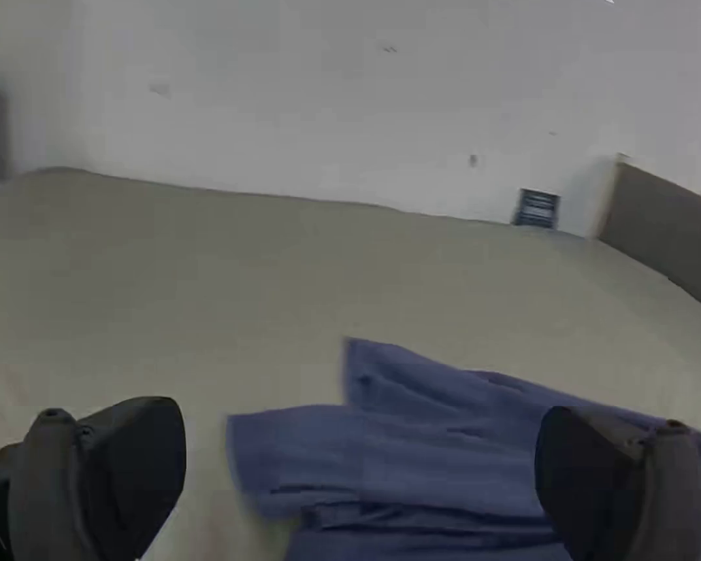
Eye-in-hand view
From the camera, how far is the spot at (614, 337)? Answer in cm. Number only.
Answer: 60.7
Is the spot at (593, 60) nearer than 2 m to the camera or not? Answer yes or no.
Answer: yes
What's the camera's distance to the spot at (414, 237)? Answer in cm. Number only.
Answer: 90.3
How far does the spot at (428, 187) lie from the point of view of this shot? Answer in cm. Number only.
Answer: 112.1
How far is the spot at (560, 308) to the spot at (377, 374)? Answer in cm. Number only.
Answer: 46.3
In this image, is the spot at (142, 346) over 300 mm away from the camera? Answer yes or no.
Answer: yes
